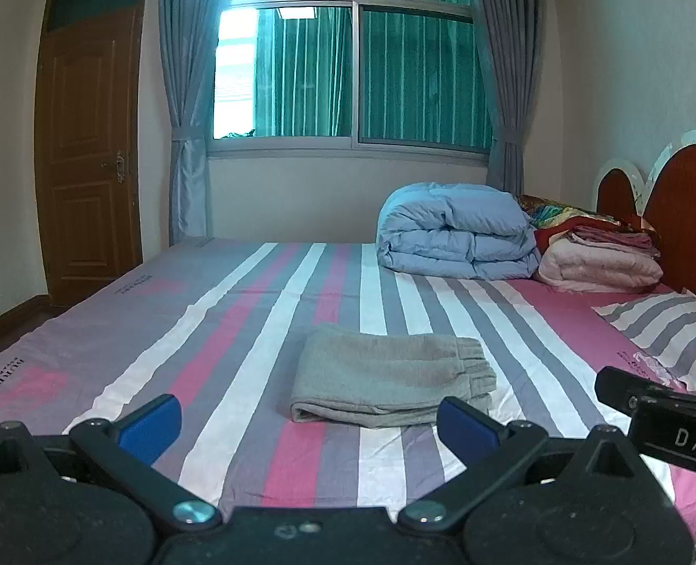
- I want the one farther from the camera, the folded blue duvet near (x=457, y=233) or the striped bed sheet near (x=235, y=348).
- The folded blue duvet
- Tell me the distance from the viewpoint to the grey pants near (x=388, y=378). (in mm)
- Approximately 605 millimeters
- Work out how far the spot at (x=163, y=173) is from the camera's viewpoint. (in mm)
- Approximately 2086 millimeters
